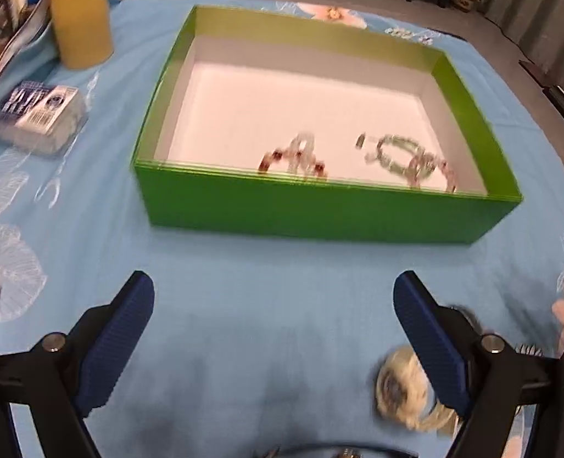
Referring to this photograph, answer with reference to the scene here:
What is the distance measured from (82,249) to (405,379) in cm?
22.5

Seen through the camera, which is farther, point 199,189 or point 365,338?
point 365,338

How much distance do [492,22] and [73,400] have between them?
3033 mm

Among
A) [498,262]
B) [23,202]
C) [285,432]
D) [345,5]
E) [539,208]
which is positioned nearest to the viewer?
[285,432]

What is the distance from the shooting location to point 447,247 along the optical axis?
26.8 cm

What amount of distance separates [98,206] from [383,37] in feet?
1.02

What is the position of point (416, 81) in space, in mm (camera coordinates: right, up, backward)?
(159, 167, -343)

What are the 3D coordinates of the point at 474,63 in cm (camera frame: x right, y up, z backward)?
(34.3, 27.6, -46.7)

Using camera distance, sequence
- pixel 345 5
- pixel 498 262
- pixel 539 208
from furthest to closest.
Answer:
pixel 345 5 → pixel 539 208 → pixel 498 262

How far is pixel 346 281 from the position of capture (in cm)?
23.8

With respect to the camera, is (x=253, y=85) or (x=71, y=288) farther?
(x=253, y=85)

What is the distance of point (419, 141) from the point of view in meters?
0.32

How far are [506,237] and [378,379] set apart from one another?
20.2 centimetres

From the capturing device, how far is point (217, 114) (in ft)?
0.95

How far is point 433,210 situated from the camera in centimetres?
21.3

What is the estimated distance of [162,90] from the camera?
208 millimetres

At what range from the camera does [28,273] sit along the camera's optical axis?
19.0cm

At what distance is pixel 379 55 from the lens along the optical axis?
0.31m

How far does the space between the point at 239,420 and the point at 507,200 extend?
0.23 m

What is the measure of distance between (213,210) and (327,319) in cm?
10.4

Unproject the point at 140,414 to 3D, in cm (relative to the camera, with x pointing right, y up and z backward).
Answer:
(-8.3, -11.6, -16.9)

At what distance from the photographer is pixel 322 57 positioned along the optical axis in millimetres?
319

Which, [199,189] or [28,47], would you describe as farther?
[28,47]
